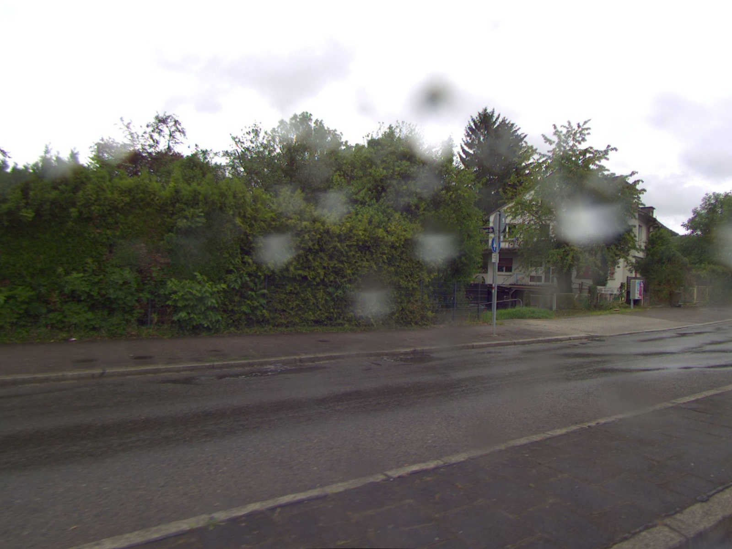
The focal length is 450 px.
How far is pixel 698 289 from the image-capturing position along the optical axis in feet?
100

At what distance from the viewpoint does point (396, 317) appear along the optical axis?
1278 centimetres

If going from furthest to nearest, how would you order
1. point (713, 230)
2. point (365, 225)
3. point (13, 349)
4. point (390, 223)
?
1. point (713, 230)
2. point (390, 223)
3. point (365, 225)
4. point (13, 349)

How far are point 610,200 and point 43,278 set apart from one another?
29.7 metres

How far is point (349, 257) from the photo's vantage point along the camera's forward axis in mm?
11741

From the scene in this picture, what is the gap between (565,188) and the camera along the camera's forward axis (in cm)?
2868

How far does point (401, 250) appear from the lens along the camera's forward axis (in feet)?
42.4

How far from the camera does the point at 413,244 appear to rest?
1317cm

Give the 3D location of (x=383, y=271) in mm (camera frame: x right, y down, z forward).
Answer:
(487, -81, 12505)

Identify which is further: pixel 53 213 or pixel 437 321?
pixel 437 321

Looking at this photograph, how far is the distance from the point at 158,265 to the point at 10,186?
9.09 ft

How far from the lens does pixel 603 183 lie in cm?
2655

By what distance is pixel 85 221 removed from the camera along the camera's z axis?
28.2 feet

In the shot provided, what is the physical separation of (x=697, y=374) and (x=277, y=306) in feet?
27.6

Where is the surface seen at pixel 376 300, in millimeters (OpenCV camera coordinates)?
(296, 685, 12422)

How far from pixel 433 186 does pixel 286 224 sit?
5.90 metres

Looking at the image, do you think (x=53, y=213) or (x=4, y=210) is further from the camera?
(x=53, y=213)

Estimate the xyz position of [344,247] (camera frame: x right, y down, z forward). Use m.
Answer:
(-0.57, -0.68, 11.83)

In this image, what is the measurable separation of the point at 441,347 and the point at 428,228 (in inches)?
196

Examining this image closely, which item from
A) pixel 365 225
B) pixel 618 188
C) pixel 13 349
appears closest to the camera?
pixel 13 349

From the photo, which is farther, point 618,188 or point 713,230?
point 713,230

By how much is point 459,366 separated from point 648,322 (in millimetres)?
8206

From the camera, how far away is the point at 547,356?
8.94 metres
